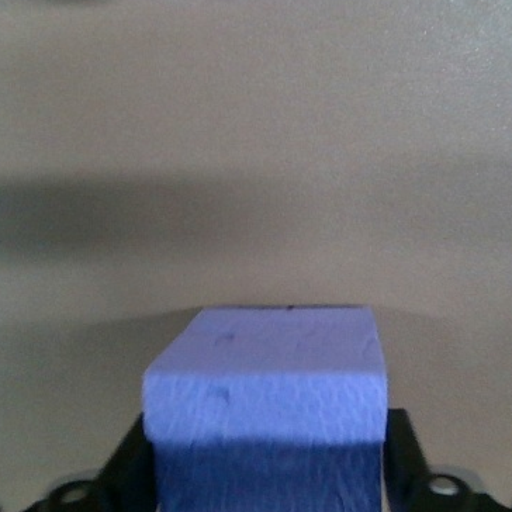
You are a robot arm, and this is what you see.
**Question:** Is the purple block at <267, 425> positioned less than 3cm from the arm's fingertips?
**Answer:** No.

